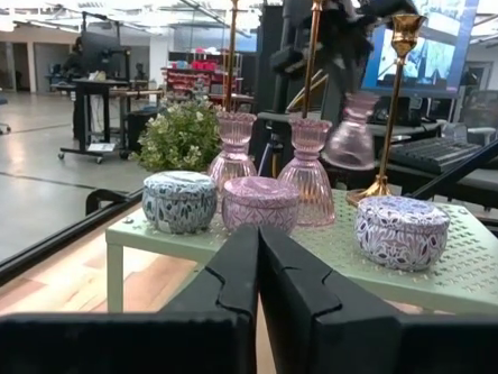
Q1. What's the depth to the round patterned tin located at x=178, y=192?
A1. 0.311 m

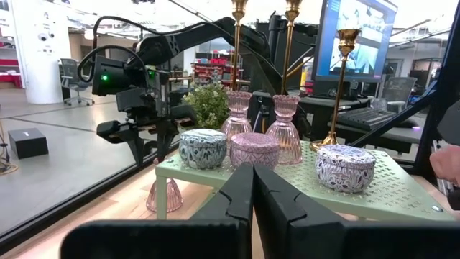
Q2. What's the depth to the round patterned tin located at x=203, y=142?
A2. 0.311 m

